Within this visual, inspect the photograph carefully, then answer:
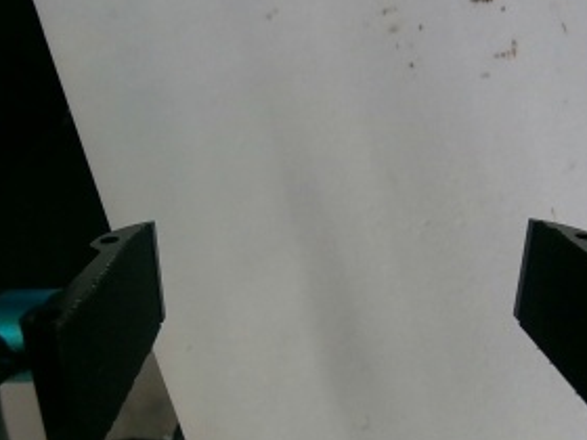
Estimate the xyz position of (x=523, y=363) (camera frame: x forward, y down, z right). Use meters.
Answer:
(0.258, 0.081, 0.130)

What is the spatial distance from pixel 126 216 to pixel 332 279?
0.119 meters

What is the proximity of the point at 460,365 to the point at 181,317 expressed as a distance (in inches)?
6.27

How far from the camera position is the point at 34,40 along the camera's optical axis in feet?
1.196

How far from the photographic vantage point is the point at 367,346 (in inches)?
10.10

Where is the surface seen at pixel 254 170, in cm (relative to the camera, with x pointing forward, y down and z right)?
(25.3, -2.7, -2.2)

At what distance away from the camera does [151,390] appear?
10.55 inches

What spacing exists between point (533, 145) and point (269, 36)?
0.522 ft

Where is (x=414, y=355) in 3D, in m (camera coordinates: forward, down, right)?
(0.257, 0.076, 0.068)

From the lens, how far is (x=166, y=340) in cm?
25.5

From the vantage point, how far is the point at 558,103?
25.4 cm

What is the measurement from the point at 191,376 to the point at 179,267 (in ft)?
0.203

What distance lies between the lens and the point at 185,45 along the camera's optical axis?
25.0 cm

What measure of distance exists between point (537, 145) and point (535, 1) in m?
0.080

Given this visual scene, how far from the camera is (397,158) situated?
0.254 m

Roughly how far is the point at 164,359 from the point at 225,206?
0.303 feet

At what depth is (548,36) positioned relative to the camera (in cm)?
25.2

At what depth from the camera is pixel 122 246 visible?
0.287ft
